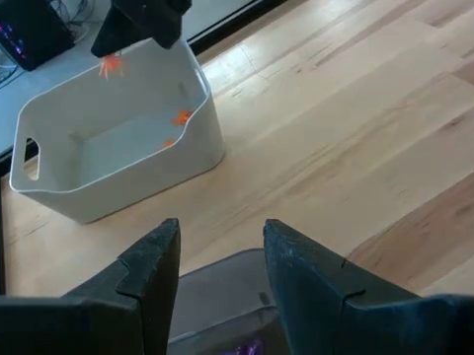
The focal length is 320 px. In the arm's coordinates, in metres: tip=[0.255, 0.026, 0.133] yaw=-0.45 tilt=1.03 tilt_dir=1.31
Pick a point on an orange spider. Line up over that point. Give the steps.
Orange spider: pixel (111, 64)
Going straight down, the gripper lands at: (276, 328)
Gap right in the image ≈ -0.122 m
Gap up in the image ≈ 0.246 m
Image right, in the arm's axes = (cos(yaw), sin(yaw)) = (cos(-0.45), sin(-0.45)) = (0.900, -0.435)
Image up, in the arm's axes = (-sin(yaw), cos(yaw)) = (0.435, 0.900)
Move = gap right · image right + gap up · image up = -0.122 · (0.900, -0.435) + 0.246 · (0.435, 0.900) = (-0.003, 0.274) m
Target = tip + move = (0.255, 0.026) + (-0.003, 0.274) = (0.252, 0.300) m
Length of the move = √((-0.003)² + 0.274²) = 0.274 m
Lined up already (within 0.02 m)? 0.274 ≥ 0.02, so no
